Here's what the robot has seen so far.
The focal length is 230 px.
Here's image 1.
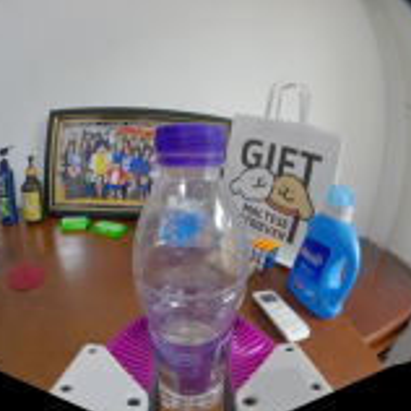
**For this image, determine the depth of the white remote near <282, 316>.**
roughly 339 millimeters

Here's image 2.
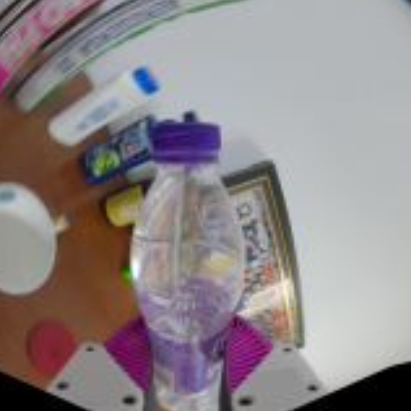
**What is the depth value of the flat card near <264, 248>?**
roughly 523 millimeters

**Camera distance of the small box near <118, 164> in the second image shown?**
roughly 376 millimeters

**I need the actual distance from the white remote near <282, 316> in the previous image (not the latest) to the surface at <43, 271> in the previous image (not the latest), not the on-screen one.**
roughly 465 millimeters

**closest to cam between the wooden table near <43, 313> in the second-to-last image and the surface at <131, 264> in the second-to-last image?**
the wooden table near <43, 313> in the second-to-last image

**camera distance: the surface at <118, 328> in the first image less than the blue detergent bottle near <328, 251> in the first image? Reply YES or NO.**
YES

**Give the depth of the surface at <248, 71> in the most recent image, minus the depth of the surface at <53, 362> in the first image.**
265 millimeters

